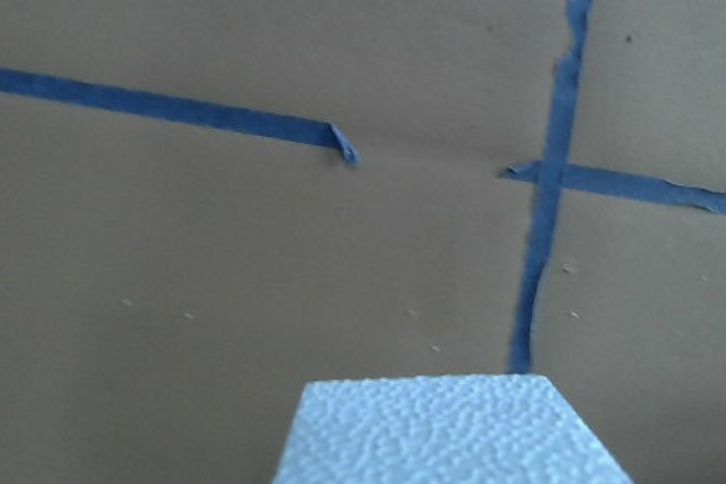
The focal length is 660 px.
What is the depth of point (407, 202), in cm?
26.4
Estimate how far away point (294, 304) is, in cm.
26.6
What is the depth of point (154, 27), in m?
0.27
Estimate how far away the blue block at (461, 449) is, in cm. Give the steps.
Real size: about 4.7 cm
Endpoints: (285, 449), (605, 449)
Size in the image = 605 - 285 = 320 px
Distance = focal length * real size / size in the image = 660 * 4.7 / 320 = 9.7 cm
